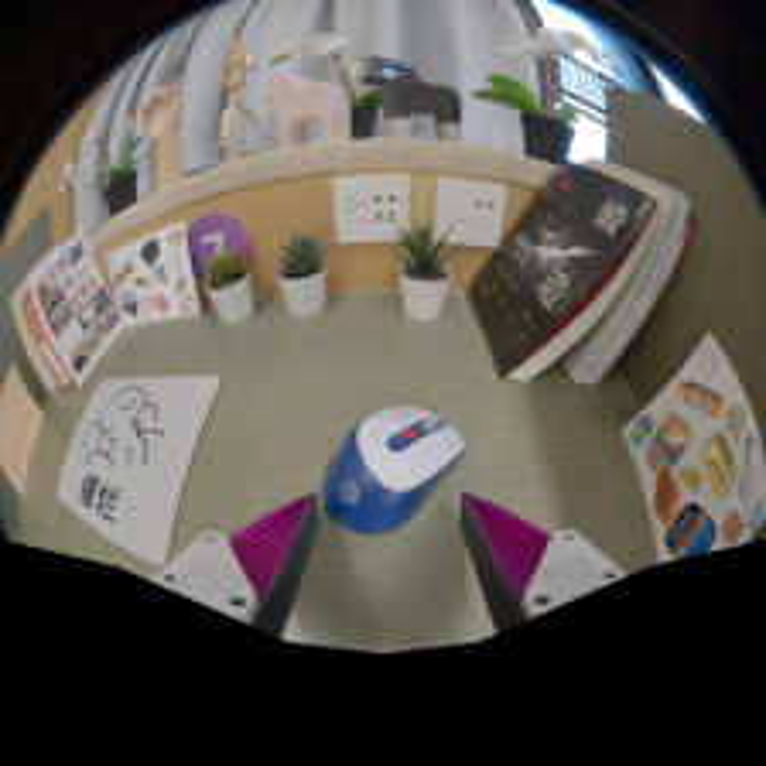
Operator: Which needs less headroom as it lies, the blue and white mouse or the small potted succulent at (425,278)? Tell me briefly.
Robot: The blue and white mouse is less tall.
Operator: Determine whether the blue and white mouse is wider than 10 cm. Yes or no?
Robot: No
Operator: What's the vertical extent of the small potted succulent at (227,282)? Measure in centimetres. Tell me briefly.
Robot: I'd say 9 cm.
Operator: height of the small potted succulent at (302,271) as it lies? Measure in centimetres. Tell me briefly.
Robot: It stands 9 cm high.
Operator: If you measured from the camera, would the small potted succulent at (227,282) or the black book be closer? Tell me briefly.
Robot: Pretty sure it's the black book.
